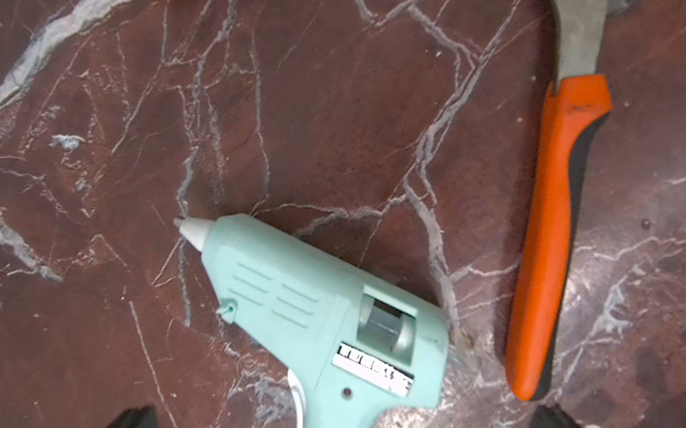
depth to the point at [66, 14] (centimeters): 18.4
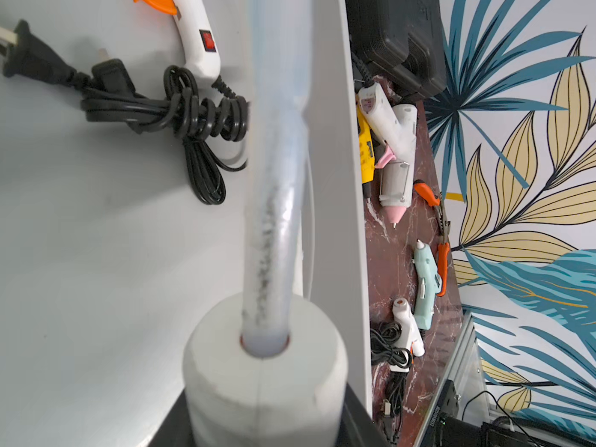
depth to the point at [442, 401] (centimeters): 58.0
